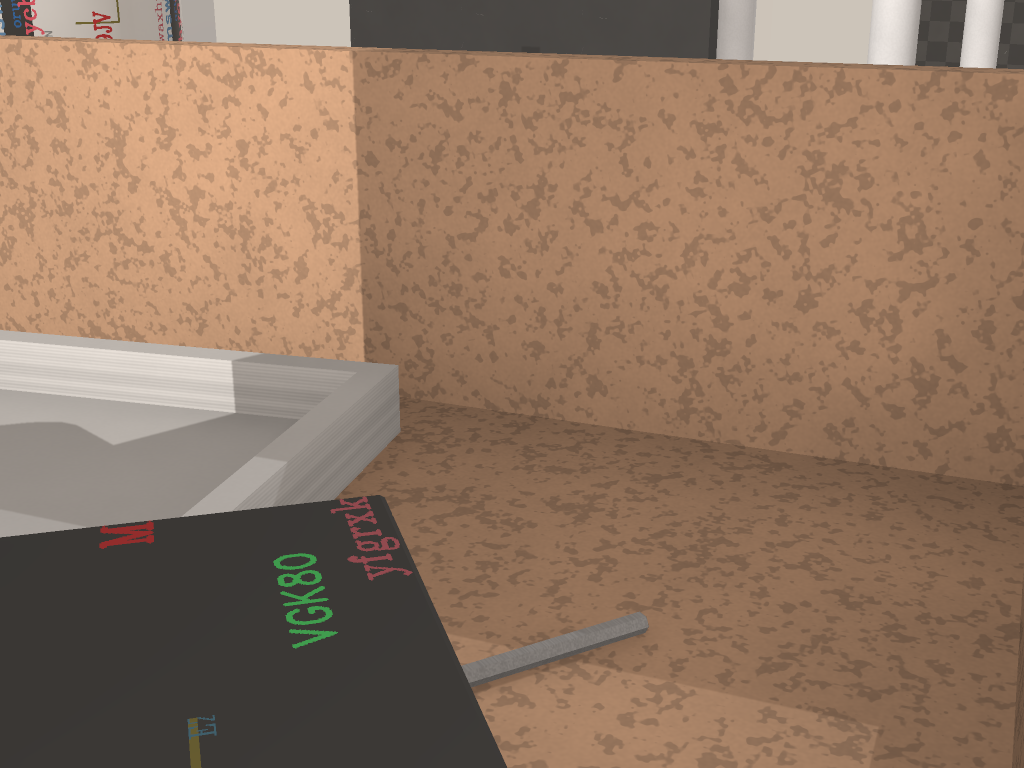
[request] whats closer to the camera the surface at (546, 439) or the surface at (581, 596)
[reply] That's the surface at (581, 596).
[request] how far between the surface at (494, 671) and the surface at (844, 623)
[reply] They're about 0.052 metres apart.
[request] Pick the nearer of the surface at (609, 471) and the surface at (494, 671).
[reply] I'd say the surface at (494, 671).
